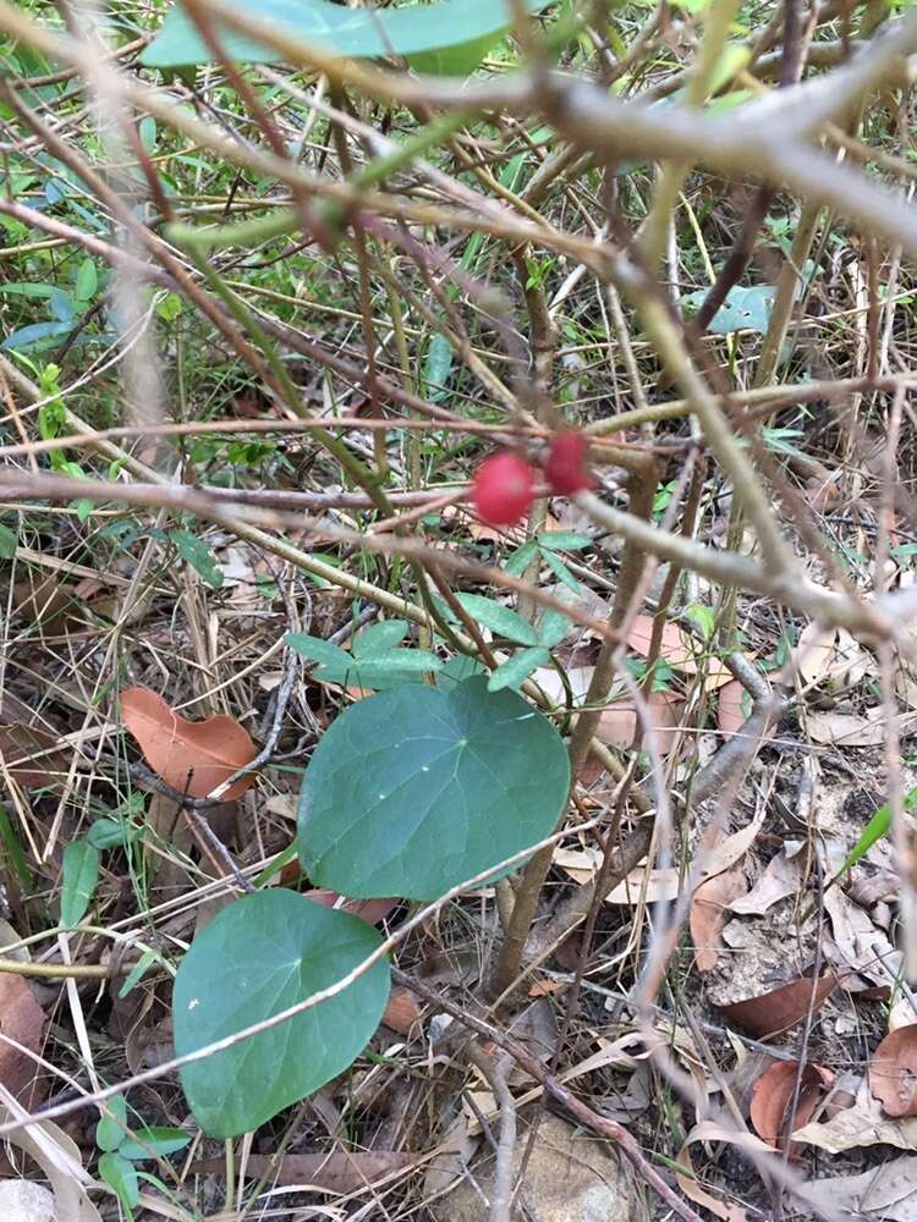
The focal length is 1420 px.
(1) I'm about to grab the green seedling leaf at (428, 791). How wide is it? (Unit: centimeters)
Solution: Best guess: 7.6cm.
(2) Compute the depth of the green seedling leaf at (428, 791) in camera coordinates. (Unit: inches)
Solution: The camera is 15.3in from the green seedling leaf at (428, 791).
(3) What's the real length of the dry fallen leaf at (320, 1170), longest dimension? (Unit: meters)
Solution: It comes to about 0.070m.
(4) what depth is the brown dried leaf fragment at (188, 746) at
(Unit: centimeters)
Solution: 48.8cm, roughly.
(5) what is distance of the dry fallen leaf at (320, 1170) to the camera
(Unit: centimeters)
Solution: That's 44.3cm.
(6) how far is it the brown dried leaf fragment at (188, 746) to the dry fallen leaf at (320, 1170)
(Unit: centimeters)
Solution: About 14.4cm, straight-line.
